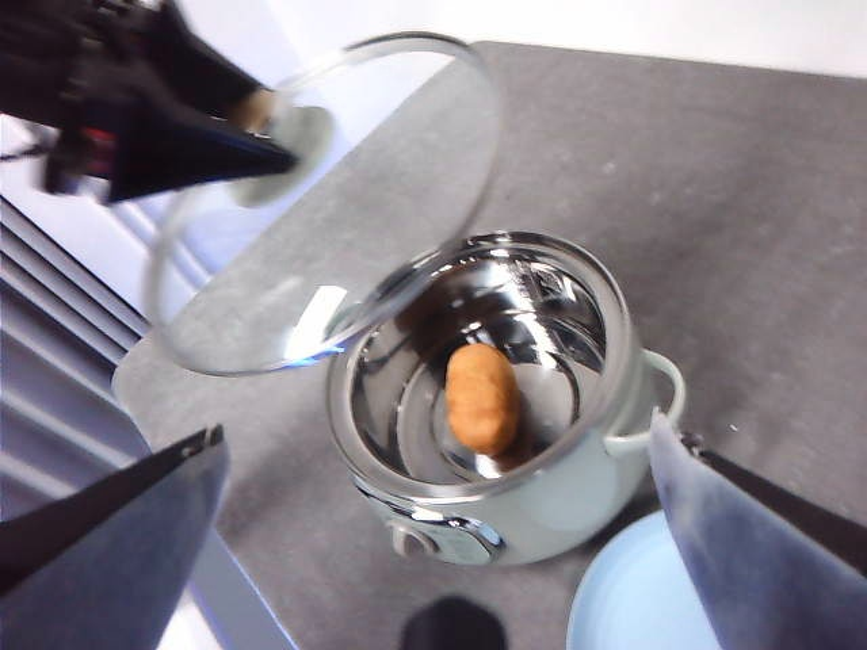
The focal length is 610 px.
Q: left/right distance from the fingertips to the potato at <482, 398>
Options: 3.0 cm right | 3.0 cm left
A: 3.0 cm right
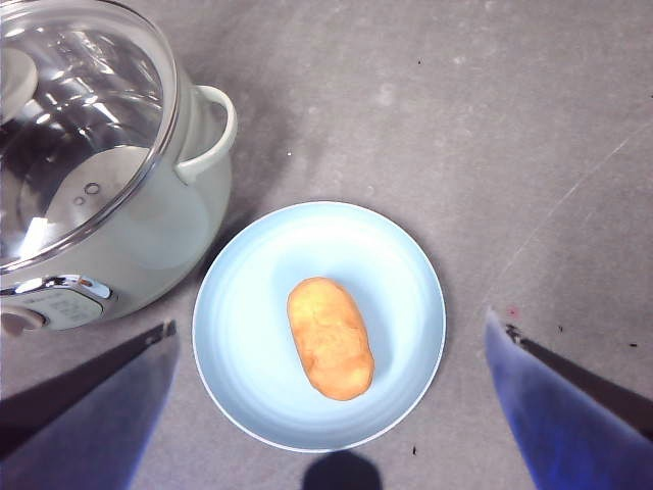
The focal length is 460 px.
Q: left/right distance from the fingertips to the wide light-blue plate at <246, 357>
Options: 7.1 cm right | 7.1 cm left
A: 7.1 cm left
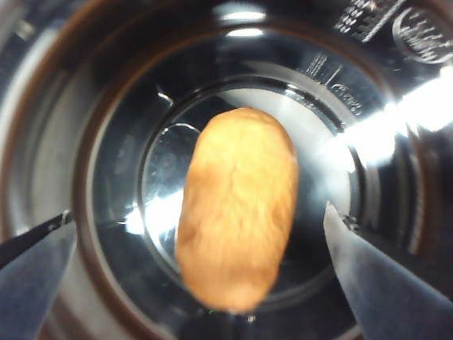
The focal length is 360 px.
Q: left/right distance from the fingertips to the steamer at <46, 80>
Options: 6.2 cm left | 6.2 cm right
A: 6.2 cm left
